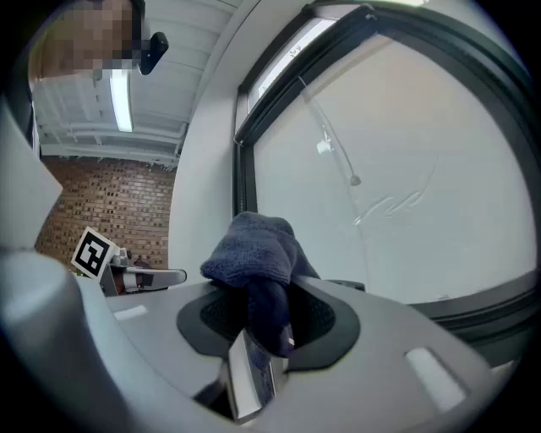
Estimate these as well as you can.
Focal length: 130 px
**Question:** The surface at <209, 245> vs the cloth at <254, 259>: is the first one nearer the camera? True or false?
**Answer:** false

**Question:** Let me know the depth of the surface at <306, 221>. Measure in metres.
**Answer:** 0.362

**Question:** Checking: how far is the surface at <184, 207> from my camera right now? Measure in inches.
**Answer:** 19.1

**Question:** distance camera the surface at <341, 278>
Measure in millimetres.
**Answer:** 260

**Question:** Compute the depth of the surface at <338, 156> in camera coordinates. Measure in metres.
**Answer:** 0.289

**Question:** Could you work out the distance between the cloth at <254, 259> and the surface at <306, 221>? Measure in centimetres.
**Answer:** 30.9

